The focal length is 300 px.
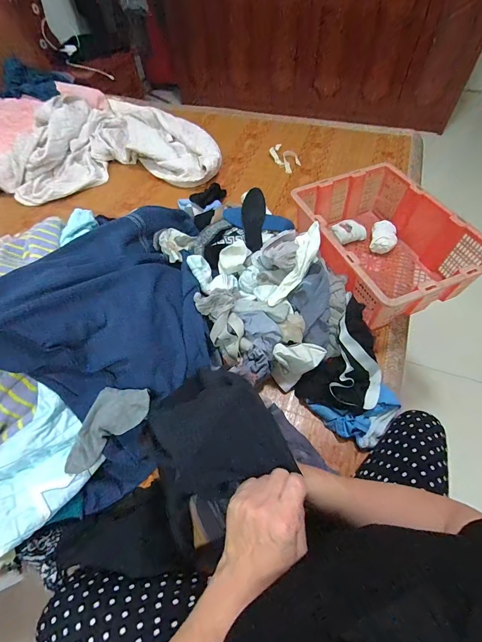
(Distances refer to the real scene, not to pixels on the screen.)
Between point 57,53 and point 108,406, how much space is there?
6.632 ft

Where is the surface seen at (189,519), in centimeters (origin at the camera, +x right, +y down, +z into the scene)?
(-9.7, 37.3, 57.1)

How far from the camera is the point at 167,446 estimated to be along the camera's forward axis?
61.8 centimetres

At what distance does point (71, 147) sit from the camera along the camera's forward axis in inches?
46.96

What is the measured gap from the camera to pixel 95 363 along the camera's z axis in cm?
58.1

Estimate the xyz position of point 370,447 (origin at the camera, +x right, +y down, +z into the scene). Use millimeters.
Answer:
(270, 263, 632)

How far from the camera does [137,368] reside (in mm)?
609

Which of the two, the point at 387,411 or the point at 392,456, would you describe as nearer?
the point at 392,456

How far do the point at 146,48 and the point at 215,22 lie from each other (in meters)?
0.54

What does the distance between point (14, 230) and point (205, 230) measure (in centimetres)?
68.0

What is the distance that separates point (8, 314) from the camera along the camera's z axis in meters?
0.50

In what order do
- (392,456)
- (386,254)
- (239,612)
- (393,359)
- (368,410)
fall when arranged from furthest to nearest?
(386,254) > (393,359) > (368,410) > (392,456) > (239,612)

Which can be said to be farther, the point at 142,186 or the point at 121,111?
the point at 121,111

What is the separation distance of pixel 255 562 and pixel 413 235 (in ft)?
3.13

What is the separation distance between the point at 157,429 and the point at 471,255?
2.841 ft

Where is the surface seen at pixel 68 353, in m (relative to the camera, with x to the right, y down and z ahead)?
(-0.315, 0.059, 0.553)

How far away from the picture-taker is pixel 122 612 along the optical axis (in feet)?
1.50

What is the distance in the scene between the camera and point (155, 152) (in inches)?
46.55

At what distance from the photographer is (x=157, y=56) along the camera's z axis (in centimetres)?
207.9

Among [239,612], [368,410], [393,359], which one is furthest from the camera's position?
[393,359]

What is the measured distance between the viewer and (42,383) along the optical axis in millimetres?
538

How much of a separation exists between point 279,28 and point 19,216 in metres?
1.80

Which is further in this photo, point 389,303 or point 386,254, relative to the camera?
point 386,254
